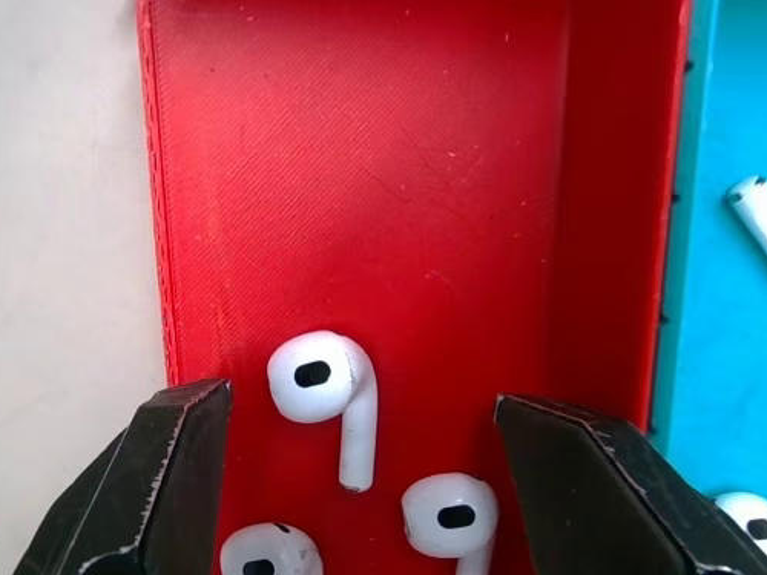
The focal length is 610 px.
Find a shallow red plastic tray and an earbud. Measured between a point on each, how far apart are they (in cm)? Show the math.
Shallow red plastic tray: pixel (427, 178), depth ≈ 10.5 cm
Earbud: pixel (321, 374), depth ≈ 10.2 cm
Offset in the image plane ≈ 3.9 cm
Depth offset = 10.5 − 10.2 = 0.3 cm
Total distance = √(offset in the image plane² + depth offset²) = √(3.9² + 0.3²) = 3.9 cm
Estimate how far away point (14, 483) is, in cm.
11.1
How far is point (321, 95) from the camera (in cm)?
10.2
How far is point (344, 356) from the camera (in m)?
0.10
